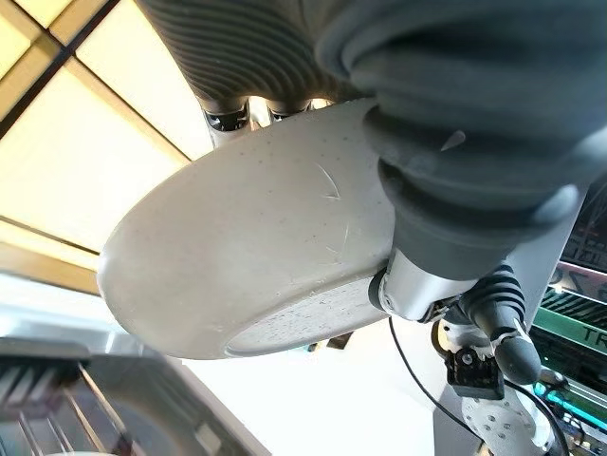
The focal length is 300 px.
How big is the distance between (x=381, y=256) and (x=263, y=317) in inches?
1.75

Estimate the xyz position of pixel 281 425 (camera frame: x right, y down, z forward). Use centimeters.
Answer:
(-4.1, 27.9, 45.7)

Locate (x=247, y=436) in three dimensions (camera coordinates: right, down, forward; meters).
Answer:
(-0.082, 0.257, 0.396)

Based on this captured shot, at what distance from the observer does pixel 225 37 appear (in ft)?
0.210

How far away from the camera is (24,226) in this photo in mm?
410

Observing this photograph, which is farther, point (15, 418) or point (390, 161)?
point (15, 418)

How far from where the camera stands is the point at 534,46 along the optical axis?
37 millimetres

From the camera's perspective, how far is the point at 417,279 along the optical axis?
0.079m

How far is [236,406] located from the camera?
0.435 m

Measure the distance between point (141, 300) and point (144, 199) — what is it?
0.030 m

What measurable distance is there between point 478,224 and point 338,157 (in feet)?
0.110

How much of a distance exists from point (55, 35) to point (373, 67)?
511 millimetres

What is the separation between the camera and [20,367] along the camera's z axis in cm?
31.3

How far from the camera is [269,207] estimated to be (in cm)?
7.6

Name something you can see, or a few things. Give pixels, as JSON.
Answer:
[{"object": "plate", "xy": [246, 256]}]

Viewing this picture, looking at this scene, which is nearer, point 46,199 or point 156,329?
point 156,329

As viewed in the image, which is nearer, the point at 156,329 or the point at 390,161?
the point at 390,161

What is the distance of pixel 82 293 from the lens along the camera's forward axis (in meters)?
0.438
